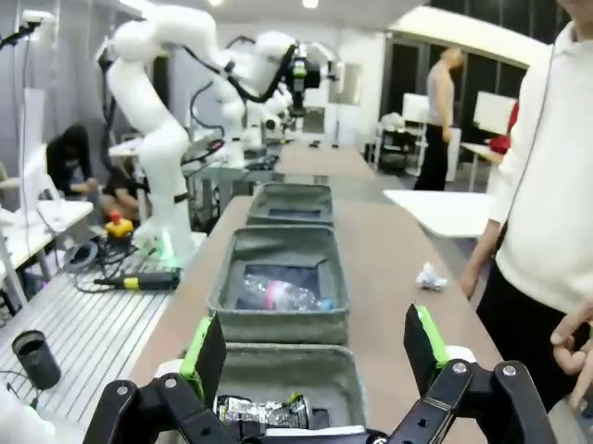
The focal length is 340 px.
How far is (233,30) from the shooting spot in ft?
16.478

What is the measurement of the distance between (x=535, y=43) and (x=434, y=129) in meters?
4.039

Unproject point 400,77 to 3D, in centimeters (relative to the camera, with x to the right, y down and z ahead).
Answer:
(193.8, -277.8, 551.3)

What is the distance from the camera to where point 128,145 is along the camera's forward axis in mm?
2322

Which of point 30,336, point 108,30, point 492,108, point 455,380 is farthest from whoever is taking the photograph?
point 492,108

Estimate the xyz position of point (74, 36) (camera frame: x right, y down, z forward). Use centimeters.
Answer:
(-266.1, -235.9, 300.3)

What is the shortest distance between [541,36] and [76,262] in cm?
687.2

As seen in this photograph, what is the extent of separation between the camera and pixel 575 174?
16.02 inches

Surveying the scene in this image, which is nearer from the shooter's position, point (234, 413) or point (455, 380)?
point (455, 380)

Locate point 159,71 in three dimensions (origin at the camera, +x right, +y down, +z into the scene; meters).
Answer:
(-2.262, -2.686, 4.999)

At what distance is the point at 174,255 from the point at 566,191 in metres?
1.028

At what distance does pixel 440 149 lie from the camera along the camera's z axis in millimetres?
3021

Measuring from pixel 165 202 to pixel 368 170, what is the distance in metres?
1.437

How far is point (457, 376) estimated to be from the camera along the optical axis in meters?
0.085

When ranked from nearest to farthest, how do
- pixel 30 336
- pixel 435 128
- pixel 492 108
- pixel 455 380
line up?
pixel 455 380, pixel 30 336, pixel 435 128, pixel 492 108

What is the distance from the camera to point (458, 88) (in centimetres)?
509.2

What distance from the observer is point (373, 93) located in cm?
566.5

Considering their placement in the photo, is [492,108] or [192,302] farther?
[492,108]

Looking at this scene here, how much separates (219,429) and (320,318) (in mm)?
411

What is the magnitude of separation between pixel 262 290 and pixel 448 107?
3076 mm

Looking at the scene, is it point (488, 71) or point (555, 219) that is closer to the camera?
point (555, 219)

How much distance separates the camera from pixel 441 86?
2816mm

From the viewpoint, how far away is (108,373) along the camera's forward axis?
586 millimetres
